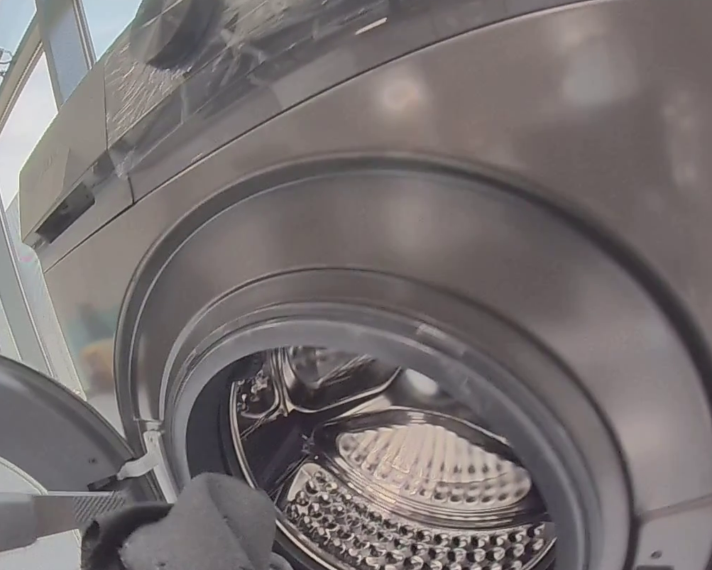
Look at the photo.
### How far are the surface at [52, 240] and the surface at [568, 316] from each other? A rough figure will do.
39 centimetres

### How far away does the surface at [17, 320] sit from the point where this was shot? A rough figure will do.
185 centimetres

### Which is the closer of the two, the surface at [446, 441] or the surface at [62, 243]?
The surface at [62, 243]

### what depth is the surface at [568, 316] at
A rough figure will do.
15 centimetres

### Can you see whether the surface at [52, 240] or the surface at [473, 345] is farther from the camera?
The surface at [52, 240]

### How far away from the viewer does the surface at [541, 182] sit? A rough figure will do.
14 centimetres

### Compute the norm of the vector from the surface at [446, 441] to the surface at [473, 345]. A rough figure will do.
39 centimetres

